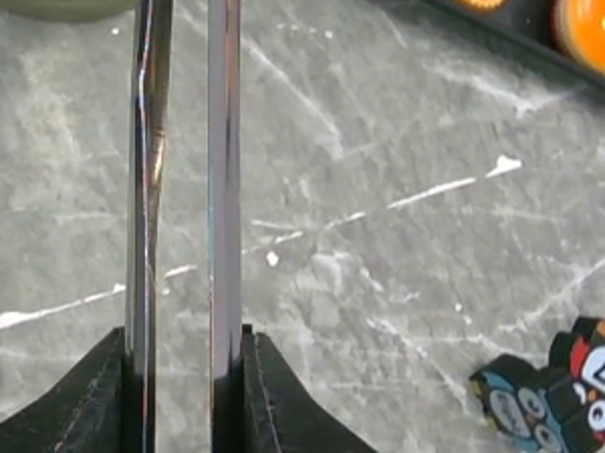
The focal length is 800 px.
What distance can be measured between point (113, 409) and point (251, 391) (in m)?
0.021

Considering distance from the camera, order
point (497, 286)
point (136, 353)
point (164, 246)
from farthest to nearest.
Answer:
point (497, 286) → point (164, 246) → point (136, 353)

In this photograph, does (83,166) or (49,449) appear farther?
(83,166)

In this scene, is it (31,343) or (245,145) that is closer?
(31,343)

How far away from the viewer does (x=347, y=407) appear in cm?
44.4

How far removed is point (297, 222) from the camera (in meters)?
0.434

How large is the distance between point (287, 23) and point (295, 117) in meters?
0.051

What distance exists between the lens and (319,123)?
1.449 ft

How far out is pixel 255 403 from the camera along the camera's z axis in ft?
0.354

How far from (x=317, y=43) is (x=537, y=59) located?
150mm

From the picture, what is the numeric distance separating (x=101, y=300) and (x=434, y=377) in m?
0.200

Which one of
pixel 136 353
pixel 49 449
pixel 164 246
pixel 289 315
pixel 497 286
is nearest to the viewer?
pixel 49 449

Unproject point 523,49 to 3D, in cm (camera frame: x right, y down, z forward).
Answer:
(13.3, -10.8, 50.3)

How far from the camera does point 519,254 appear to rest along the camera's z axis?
19.57 inches

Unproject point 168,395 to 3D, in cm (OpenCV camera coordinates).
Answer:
(-6.9, 8.7, 39.9)

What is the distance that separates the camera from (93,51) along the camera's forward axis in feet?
1.276

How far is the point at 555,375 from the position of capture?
0.426 meters

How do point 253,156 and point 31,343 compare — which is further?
point 253,156

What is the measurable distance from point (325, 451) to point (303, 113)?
1.179 feet

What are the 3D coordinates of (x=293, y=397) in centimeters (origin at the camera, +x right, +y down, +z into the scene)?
(-0.1, 2.3, 10.8)

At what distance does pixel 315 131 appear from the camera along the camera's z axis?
1.446ft

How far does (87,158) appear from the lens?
1.266 feet

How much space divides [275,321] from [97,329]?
0.096 meters
